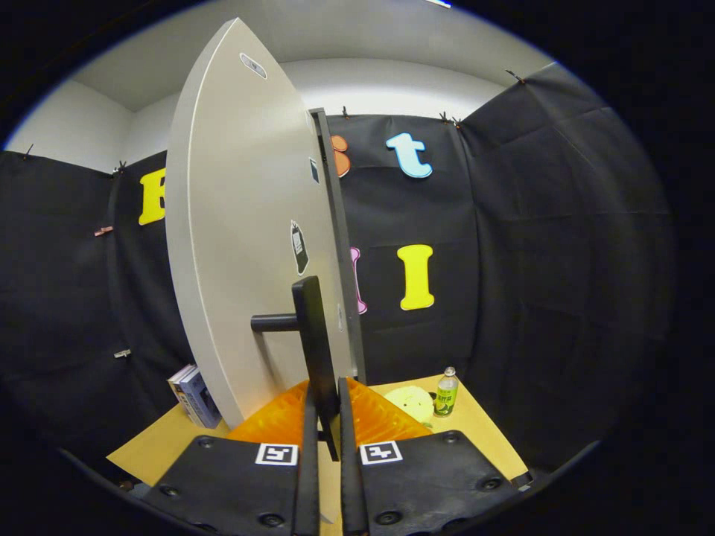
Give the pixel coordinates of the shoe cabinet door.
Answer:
[240, 222]

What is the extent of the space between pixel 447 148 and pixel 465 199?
14.09 inches

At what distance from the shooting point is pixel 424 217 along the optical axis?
1.146 metres

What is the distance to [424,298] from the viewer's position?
1.151 metres

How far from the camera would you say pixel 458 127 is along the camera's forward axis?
1.165 m

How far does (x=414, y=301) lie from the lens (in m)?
1.145

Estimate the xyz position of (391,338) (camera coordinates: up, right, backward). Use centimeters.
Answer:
(-38.5, 16.9, -112.4)

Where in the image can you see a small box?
[194, 396]

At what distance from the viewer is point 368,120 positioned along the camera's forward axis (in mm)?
1092

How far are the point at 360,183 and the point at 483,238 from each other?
0.725 metres

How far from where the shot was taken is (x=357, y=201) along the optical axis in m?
1.091

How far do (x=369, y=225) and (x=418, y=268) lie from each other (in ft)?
1.069

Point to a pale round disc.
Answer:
[411,403]

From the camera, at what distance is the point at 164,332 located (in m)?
0.756

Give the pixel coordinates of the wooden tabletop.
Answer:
(158, 447)

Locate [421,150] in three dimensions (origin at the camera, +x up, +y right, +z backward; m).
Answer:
(0.720, 0.358, -1.135)

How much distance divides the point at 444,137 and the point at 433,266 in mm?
864

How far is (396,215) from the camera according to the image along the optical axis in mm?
1124

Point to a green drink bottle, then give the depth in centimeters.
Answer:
[446,392], 29.5 centimeters
